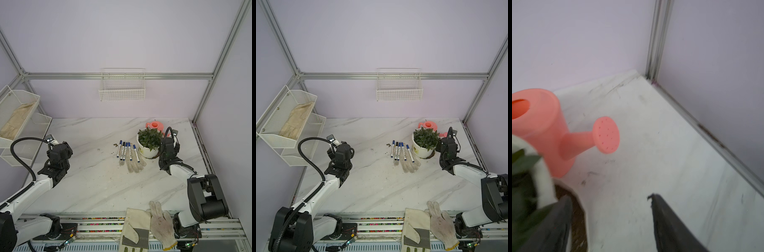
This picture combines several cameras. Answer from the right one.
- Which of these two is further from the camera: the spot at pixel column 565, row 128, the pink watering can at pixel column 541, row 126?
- The spot at pixel column 565, row 128
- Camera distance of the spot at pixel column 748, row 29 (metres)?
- 0.265 m
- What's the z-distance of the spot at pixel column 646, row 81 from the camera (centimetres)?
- 41.8 cm
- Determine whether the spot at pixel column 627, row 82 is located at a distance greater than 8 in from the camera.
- Yep
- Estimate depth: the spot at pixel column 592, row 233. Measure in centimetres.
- 19.5 cm
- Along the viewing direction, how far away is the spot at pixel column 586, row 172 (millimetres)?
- 244 mm
